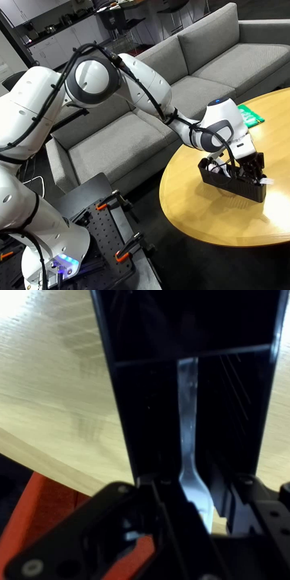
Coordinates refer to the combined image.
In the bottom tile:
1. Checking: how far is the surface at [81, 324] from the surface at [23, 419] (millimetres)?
Around 103 mm
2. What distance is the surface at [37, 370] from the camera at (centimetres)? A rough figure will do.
Around 22 cm
